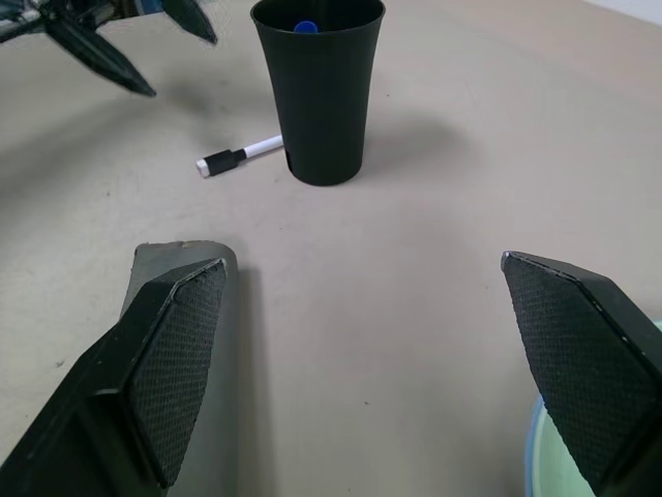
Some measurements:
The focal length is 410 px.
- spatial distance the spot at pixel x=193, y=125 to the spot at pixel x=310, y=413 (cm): 29.3
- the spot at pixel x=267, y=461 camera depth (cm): 18.0
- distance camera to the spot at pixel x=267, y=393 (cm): 20.2
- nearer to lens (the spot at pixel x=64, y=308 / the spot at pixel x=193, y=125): spot at pixel x=64, y=308
